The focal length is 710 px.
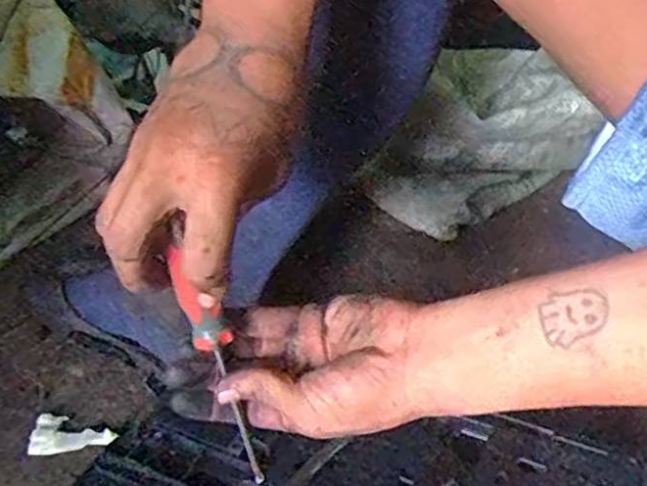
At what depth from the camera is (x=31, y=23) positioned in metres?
0.805

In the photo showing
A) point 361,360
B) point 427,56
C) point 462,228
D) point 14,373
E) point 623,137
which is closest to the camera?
point 361,360

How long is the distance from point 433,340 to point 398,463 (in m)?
0.119

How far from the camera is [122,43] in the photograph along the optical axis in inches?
40.50

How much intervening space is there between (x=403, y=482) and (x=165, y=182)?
0.759 ft

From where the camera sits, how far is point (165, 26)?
1.041m

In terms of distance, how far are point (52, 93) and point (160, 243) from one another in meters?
0.555

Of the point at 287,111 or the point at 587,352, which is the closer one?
the point at 587,352

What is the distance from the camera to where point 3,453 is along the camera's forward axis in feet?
1.971

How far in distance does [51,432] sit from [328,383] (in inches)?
13.54

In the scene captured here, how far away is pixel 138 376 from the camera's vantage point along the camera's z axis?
2.107ft

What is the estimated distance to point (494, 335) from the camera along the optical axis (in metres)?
0.329

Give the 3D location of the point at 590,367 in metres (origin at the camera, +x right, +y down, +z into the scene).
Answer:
(0.113, 0.053, 0.296)

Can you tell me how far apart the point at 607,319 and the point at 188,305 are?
20.0 centimetres

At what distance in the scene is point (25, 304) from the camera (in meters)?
0.704

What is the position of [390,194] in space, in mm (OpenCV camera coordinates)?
(74, -54, 781)

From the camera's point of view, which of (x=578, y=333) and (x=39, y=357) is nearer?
(x=578, y=333)

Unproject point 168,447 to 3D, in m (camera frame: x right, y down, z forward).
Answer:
(-0.102, 0.135, 0.476)

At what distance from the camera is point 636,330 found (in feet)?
0.920

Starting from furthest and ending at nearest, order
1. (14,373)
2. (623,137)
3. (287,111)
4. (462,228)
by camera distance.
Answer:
(462,228) → (14,373) → (623,137) → (287,111)

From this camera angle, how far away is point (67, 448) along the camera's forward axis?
594 mm

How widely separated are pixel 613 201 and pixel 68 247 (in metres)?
0.569

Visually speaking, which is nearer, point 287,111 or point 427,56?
point 287,111
